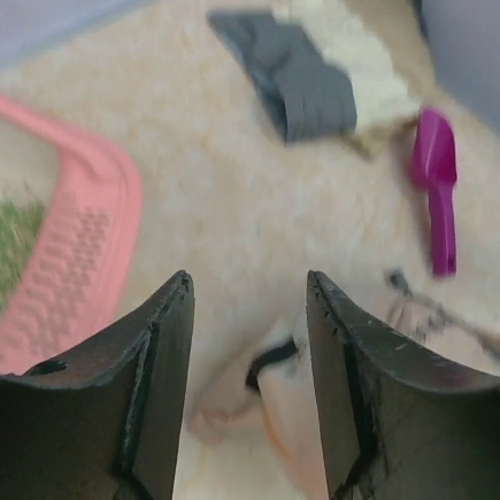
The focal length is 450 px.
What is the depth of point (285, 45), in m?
0.598
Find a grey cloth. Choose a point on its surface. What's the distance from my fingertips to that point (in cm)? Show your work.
Where the fingertips would meet: at (251, 282), depth ≈ 14.9 cm
Grey cloth: at (305, 92), depth ≈ 54.4 cm
Forward = object depth - fingertip depth = 54.4 - 14.9 = 39.5 cm
Right of the fingertips ≈ 6.8 cm
Down from the fingertips ≈ -18.0 cm
Total distance = sqrt(forward^2 + right^2 + down^2) = sqrt(39.5^2 + 6.8^2 + (-18.0)^2) = 43.9 cm
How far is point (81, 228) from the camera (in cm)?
36.1
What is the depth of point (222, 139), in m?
0.551
